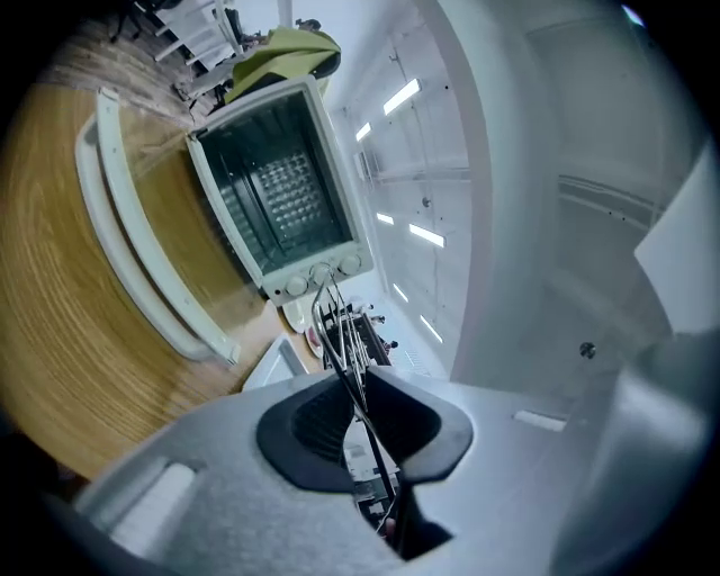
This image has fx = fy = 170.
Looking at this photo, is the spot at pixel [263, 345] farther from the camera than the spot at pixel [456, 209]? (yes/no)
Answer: no
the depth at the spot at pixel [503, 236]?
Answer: 119.6 cm
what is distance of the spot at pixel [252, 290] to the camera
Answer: 34.1 cm
